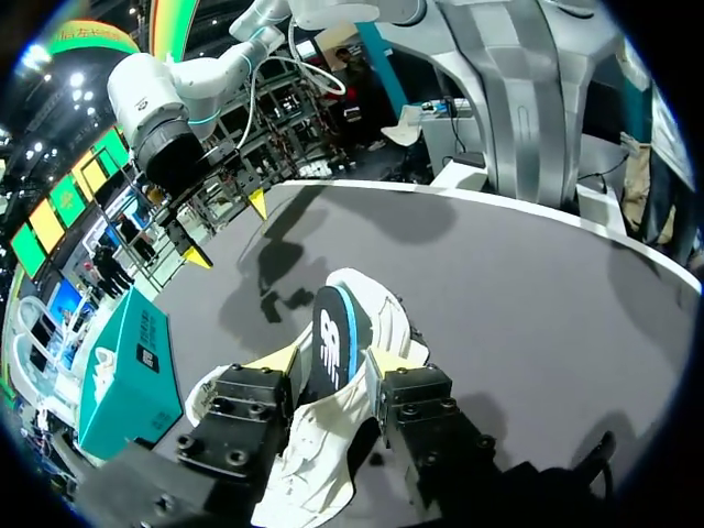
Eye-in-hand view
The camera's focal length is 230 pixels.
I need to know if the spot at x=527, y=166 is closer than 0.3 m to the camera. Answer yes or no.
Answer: no
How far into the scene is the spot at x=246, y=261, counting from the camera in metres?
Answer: 0.526
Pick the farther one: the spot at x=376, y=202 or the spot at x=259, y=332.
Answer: spot at x=376, y=202
